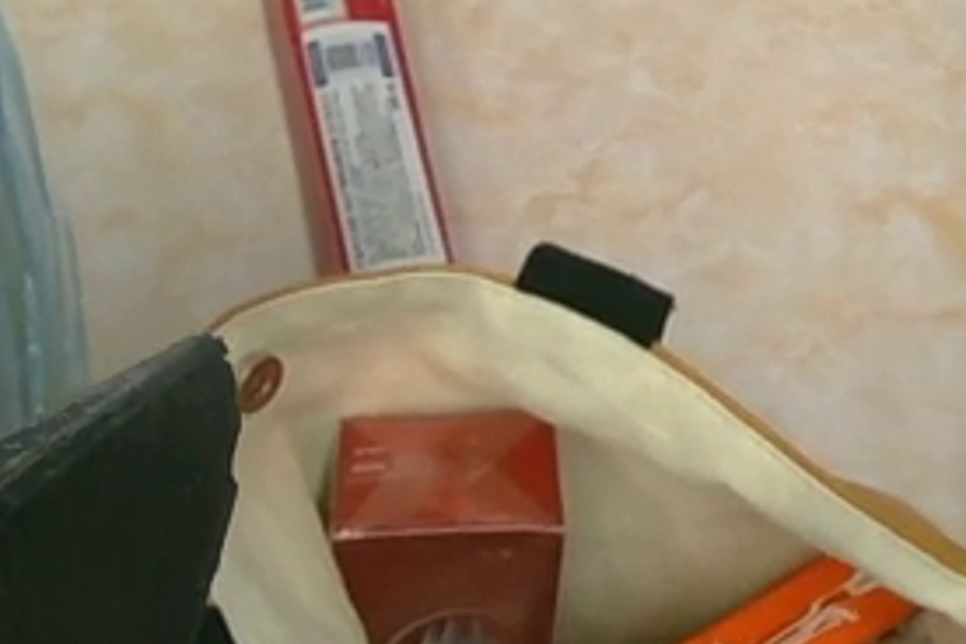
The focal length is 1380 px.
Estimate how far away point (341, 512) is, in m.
0.325
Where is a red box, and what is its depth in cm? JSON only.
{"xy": [341, 47], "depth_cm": 56.4}
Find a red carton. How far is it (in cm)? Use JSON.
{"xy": [442, 502], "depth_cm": 33.1}
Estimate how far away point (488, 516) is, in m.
0.330
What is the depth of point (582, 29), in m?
0.649
